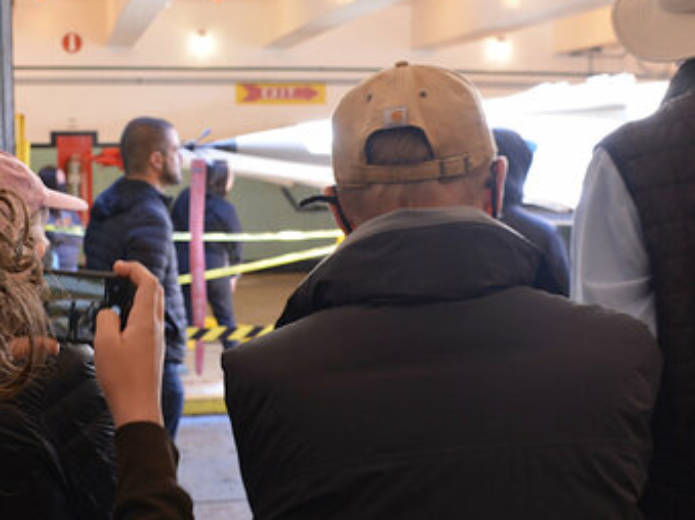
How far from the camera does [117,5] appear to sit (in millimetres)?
13868

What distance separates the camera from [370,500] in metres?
1.22

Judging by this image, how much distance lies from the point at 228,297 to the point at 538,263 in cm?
607

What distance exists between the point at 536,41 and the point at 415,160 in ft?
58.1

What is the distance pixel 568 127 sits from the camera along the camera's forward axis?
712 cm

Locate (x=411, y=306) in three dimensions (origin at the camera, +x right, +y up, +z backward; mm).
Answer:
(88, -65, -1335)

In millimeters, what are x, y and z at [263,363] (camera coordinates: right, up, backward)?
(-119, -146, -1307)

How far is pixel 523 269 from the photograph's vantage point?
4.52ft

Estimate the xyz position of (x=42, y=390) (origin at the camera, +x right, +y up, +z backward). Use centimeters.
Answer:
(-49, -21, -144)

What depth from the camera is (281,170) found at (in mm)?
8244

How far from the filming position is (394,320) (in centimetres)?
131

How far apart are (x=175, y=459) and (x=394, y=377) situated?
0.39 metres

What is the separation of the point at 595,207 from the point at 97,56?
16.3 meters

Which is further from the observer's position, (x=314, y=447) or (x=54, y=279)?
(x=54, y=279)

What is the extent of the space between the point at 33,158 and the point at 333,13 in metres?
6.55

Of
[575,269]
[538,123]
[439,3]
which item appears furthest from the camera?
[439,3]

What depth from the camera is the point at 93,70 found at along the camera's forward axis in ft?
55.1

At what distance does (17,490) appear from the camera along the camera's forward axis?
142cm

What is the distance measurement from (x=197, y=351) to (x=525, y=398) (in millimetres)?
5504

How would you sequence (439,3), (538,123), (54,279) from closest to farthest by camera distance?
(54,279) < (538,123) < (439,3)

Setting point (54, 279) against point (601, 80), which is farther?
point (601, 80)

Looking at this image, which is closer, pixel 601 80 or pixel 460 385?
pixel 460 385

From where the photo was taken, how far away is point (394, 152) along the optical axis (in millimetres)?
1563
